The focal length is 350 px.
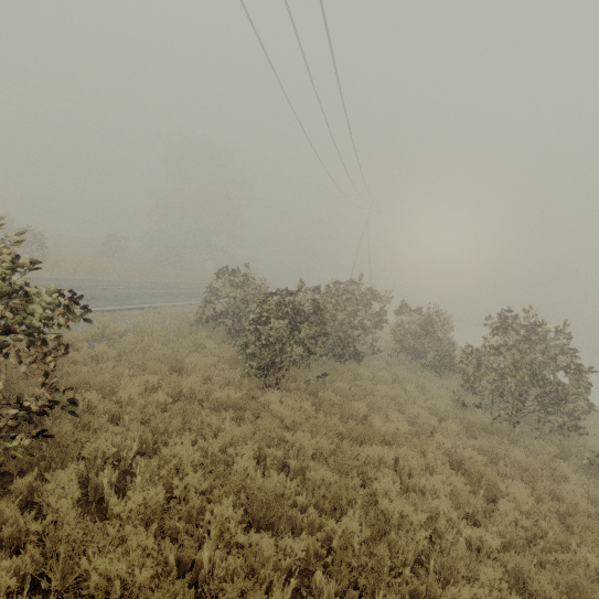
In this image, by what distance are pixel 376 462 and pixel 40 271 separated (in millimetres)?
22382

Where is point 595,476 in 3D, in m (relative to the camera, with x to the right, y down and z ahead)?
(7.17, 4.27, 8.75)

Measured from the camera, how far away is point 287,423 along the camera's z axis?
25.1ft

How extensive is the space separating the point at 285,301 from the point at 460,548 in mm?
6983

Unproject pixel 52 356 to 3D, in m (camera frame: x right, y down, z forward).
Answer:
(-4.06, 0.94, 5.85)

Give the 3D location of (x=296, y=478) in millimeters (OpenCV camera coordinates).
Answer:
(-63, 3231, 6543)

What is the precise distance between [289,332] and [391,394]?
11.9ft

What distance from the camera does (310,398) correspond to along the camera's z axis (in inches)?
374

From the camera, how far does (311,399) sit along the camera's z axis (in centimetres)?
962

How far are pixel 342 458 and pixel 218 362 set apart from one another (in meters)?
5.47

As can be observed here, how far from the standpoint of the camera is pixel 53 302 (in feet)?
17.6

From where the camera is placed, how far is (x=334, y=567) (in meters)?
4.59

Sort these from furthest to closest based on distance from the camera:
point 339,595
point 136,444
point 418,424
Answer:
point 418,424
point 136,444
point 339,595

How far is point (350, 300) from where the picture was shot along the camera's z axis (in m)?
14.4

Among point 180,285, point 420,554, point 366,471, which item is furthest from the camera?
point 180,285

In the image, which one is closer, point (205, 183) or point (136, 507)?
point (136, 507)

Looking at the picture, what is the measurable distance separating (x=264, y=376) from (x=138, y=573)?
25.6 feet

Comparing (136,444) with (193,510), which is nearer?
(193,510)

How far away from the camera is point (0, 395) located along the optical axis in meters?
5.32

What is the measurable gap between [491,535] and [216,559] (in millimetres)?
3830

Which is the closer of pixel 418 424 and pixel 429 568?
pixel 429 568

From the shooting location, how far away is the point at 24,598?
133 inches
